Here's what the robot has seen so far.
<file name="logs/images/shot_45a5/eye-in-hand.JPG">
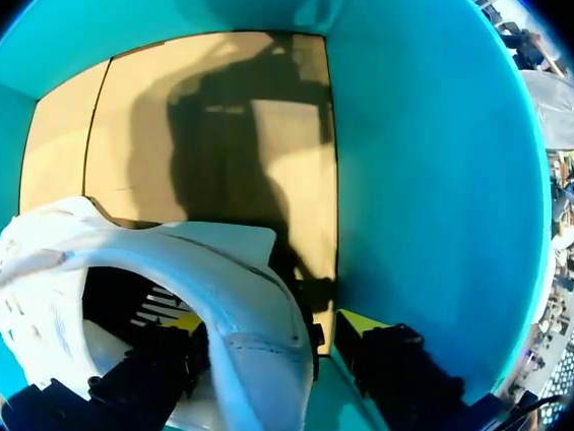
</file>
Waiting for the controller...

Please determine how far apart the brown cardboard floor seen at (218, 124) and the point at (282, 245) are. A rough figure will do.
10cm

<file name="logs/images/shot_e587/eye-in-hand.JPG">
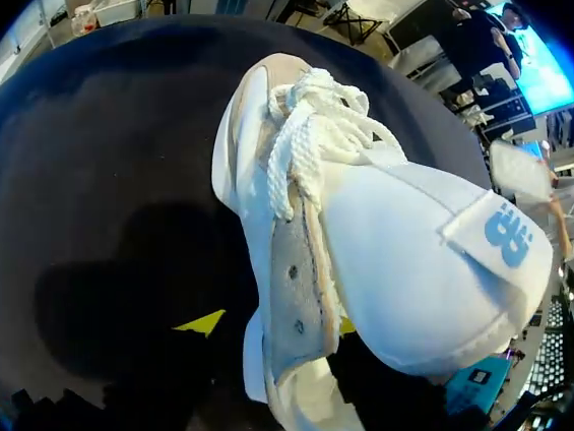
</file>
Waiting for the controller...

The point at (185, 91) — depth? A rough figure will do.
15cm

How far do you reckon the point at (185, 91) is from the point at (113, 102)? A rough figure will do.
7cm

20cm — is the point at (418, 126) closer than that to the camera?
No

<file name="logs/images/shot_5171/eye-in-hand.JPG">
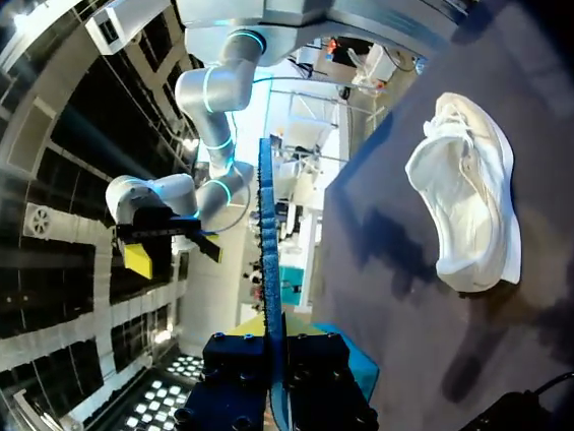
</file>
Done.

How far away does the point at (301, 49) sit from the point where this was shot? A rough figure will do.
215cm

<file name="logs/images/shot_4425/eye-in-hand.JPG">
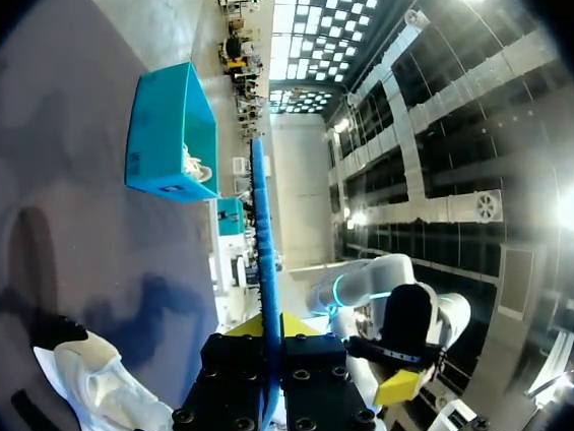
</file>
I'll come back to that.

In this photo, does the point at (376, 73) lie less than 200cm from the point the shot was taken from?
No

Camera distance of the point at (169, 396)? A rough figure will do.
33cm

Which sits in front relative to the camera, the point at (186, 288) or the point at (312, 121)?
The point at (186, 288)

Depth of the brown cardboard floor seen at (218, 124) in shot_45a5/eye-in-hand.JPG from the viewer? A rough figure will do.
14cm

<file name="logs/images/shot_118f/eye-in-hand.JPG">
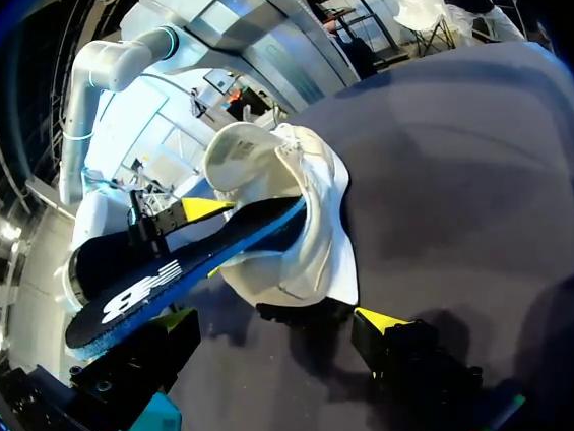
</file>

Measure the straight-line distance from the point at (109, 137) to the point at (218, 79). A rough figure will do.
140cm

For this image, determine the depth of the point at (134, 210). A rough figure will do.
18cm

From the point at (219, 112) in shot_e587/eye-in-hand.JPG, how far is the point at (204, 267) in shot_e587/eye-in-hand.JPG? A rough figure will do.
13cm

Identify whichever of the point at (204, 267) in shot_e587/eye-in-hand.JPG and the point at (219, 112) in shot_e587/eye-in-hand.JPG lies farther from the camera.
The point at (219, 112) in shot_e587/eye-in-hand.JPG

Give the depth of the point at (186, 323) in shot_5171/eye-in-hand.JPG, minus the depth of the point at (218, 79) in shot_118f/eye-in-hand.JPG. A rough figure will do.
505cm

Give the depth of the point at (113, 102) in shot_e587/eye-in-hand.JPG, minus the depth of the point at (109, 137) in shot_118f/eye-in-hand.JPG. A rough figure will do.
-127cm

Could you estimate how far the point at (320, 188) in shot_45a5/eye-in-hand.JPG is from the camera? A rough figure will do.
15cm

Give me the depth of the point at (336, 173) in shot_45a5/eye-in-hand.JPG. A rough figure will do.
15cm

